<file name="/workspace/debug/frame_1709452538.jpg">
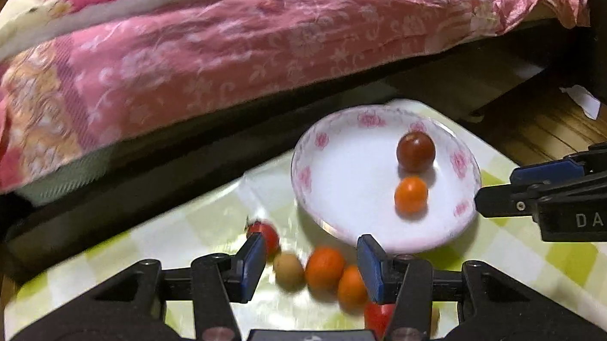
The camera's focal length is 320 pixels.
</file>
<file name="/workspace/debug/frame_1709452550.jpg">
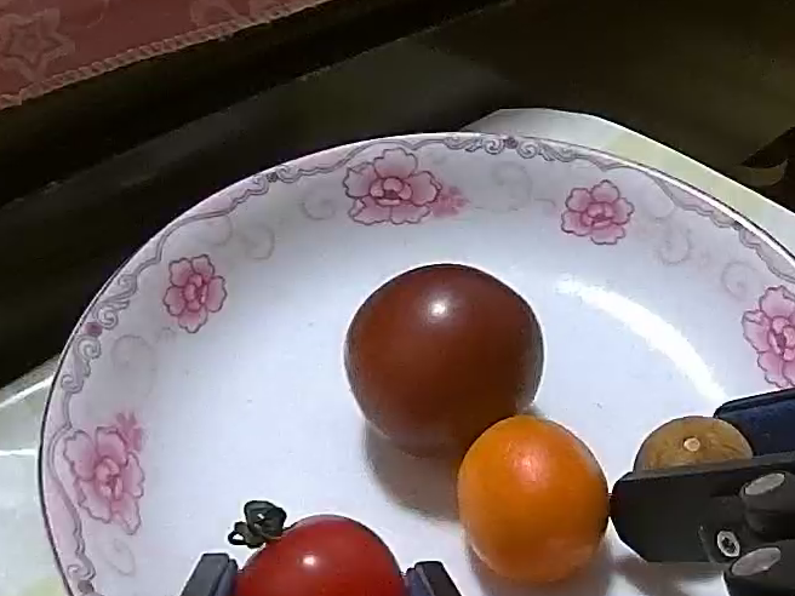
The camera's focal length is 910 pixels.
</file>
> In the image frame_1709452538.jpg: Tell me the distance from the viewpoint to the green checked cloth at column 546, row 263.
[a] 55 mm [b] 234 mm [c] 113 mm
b
